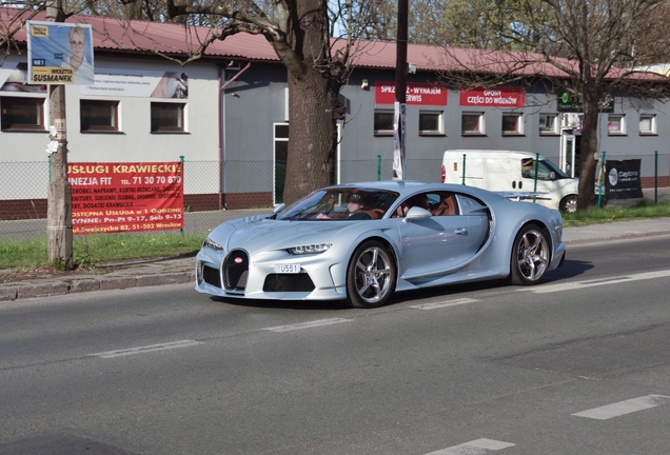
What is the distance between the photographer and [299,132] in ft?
51.5

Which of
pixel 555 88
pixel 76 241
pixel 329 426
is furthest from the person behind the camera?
pixel 555 88

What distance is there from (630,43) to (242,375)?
18687mm

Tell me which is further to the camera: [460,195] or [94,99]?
[94,99]

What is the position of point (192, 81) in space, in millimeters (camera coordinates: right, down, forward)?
(-4123, -4214, 26000)

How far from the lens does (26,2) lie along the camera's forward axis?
13977mm

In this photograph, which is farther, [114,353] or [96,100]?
[96,100]

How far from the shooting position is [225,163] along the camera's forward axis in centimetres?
2659

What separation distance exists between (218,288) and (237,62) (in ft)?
58.4

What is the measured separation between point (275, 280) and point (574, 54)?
1745 cm

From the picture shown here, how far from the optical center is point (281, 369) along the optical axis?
6977 millimetres

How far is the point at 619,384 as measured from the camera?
6492 mm

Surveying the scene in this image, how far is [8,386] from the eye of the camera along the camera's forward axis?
647 cm

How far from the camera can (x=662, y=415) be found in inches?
224

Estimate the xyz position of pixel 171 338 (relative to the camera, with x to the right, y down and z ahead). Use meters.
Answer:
(-1.50, 1.02, 8.23)

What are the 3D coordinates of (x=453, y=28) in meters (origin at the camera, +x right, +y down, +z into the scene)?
(6.74, -11.29, 51.19)

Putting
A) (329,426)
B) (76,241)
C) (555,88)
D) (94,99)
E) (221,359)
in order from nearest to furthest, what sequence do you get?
(329,426), (221,359), (76,241), (94,99), (555,88)

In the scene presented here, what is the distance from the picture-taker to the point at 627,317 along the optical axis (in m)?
9.28

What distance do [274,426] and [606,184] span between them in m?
22.2

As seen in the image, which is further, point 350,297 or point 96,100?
point 96,100

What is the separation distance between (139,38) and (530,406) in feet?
73.1

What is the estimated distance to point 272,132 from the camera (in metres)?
27.7

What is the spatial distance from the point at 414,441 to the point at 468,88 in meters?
20.3
